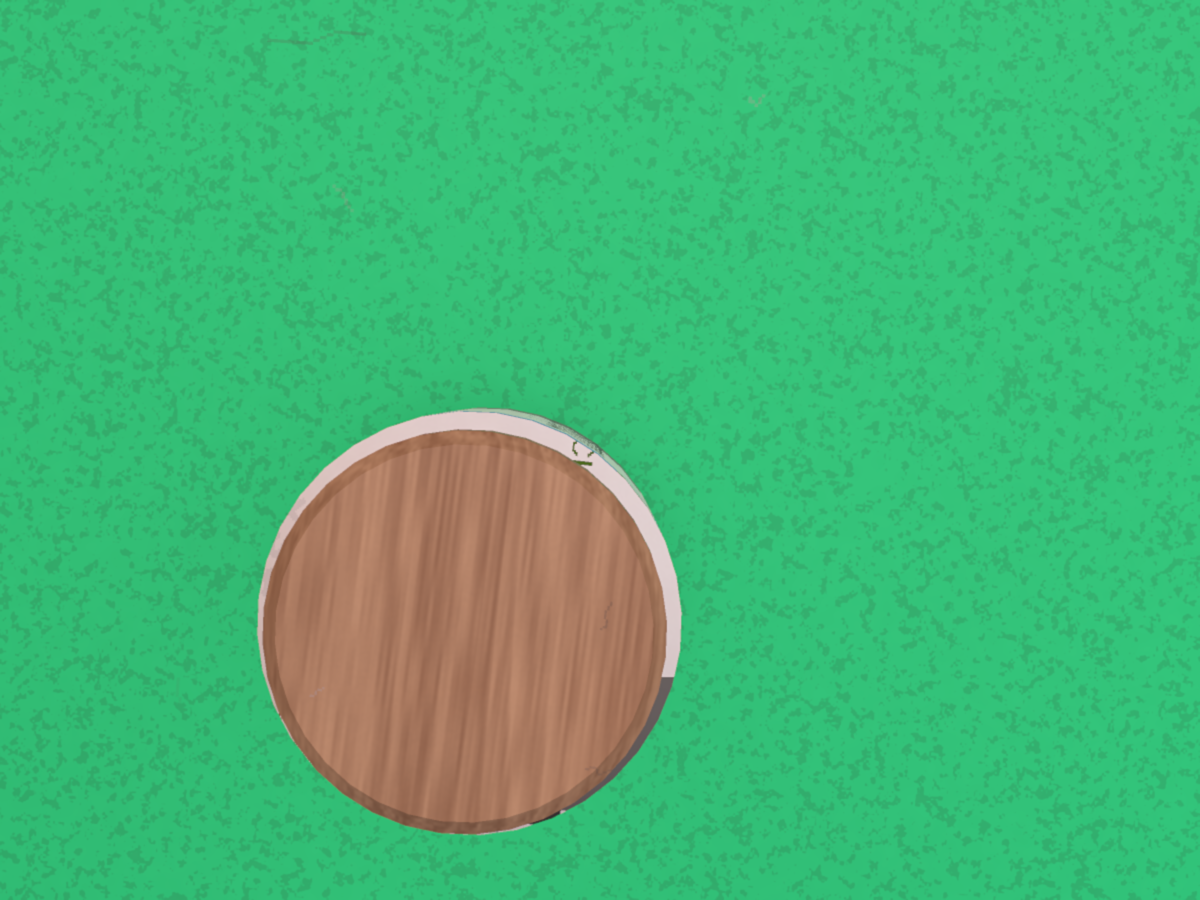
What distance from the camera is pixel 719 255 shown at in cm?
58.2

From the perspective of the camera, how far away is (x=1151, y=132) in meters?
0.582

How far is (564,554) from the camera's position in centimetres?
47.0

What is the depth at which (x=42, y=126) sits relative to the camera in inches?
22.89

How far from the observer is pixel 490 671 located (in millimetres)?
470

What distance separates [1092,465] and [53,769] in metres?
0.191

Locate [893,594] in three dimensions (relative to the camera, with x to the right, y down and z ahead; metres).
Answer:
(0.052, 0.026, 0.583)

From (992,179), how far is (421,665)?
0.545 ft

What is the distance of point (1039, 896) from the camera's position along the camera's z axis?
23.01 inches

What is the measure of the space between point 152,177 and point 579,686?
0.158m

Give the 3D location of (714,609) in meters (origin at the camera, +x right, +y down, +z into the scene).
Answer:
(0.020, 0.028, 0.583)

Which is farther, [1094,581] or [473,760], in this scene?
[1094,581]

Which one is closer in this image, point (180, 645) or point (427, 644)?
point (427, 644)

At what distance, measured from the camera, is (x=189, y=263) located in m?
0.582

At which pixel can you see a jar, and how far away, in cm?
(470,621), 47.0 cm

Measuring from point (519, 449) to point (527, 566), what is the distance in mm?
17

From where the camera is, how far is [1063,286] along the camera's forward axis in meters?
0.582

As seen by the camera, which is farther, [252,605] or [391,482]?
[252,605]
